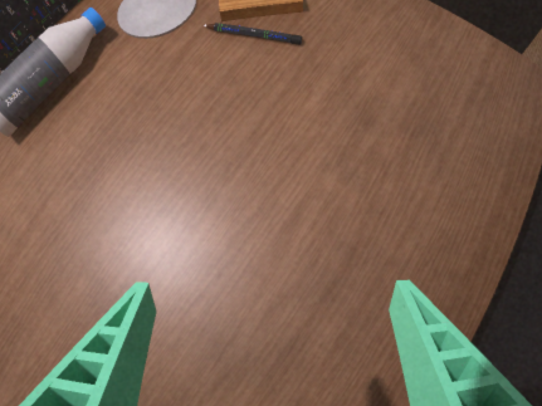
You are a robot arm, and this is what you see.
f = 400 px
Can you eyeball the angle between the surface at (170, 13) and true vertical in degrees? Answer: 90°
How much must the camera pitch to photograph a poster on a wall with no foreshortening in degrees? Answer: 74°
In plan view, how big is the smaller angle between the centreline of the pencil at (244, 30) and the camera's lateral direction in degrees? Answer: 14°
